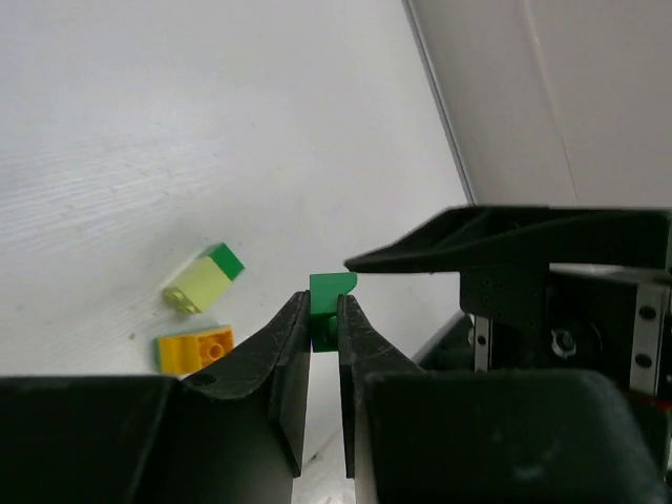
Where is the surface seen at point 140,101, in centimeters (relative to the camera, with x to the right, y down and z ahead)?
(-17.5, -13.8, 35.9)

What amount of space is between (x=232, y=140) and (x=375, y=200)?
0.698ft

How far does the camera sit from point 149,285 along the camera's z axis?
0.348m

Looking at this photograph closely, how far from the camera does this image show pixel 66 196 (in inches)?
12.34

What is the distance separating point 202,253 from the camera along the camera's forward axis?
382mm

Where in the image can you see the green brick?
[333, 291]

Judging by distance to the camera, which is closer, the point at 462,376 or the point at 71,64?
the point at 462,376

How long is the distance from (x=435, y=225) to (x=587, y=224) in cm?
7.0

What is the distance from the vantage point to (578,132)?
63.1cm

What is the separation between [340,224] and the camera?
0.506 m

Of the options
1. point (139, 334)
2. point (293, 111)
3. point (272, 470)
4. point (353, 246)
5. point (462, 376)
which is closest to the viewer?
point (462, 376)

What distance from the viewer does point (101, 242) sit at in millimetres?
326

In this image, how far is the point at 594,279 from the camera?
185 millimetres

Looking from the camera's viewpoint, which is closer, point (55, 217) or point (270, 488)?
point (270, 488)

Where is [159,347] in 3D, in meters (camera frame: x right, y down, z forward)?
(-0.153, 0.076, 0.347)

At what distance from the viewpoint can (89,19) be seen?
339 mm

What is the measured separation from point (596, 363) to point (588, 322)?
0.019 m

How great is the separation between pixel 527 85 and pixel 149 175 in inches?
23.08
